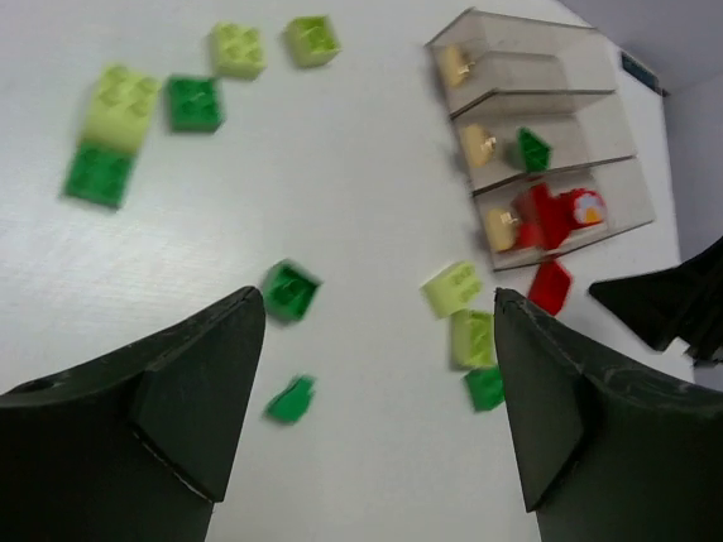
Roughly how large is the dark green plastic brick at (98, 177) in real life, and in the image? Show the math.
True span ≈ 3.4 cm
Edge pixels: (91, 202), (107, 148)
Span in the image = sqrt((107 - 91)^2 + (202 - 148)^2) = 56 px
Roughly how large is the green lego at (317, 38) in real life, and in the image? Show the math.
True span ≈ 3.7 cm
Edge pixels: (290, 47), (334, 34)
Span in the image = sqrt((334 - 290)^2 + (47 - 34)^2) = 46 px
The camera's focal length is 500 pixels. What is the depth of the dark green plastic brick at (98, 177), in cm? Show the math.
Depth = focal length * true span / span in the image = 500 * 3.4 / 56 = 30.4 cm
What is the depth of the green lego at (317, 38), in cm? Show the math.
Depth = focal length * true span / span in the image = 500 * 3.7 / 46 = 40.2 cm
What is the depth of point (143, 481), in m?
0.08
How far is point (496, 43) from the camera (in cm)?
53.4
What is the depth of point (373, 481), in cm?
36.5
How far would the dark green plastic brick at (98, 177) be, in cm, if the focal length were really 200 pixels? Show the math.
Depth = focal length * true span / span in the image = 200 * 3.4 / 56 = 12.1 cm
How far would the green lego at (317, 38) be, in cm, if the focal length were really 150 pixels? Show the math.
Depth = focal length * true span / span in the image = 150 * 3.7 / 46 = 12.1 cm
